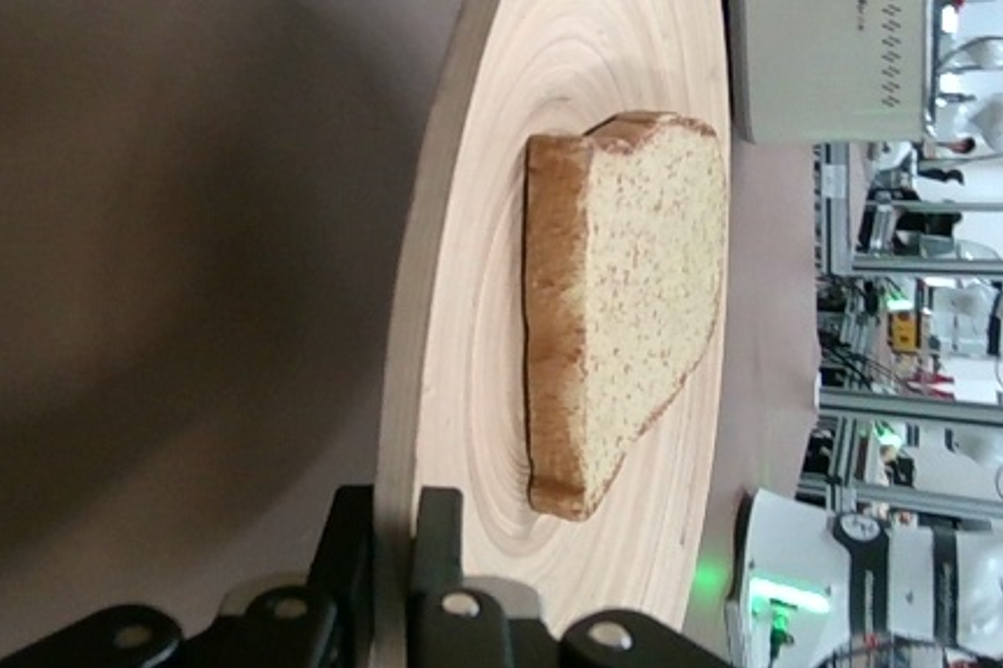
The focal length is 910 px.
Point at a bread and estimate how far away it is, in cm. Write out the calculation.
Position in the image: (627, 199)
Edges: (626, 115), (626, 452)
Size in pixels = 452 - 115 = 337 px
Actual size ≈ 9.6 cm
Depth = focal length · actual size / size in pixels = 910 · 9.6 / 337 = 25.9 cm
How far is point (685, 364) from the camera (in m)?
0.302
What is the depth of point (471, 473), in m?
0.200
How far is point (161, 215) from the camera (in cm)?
23.8
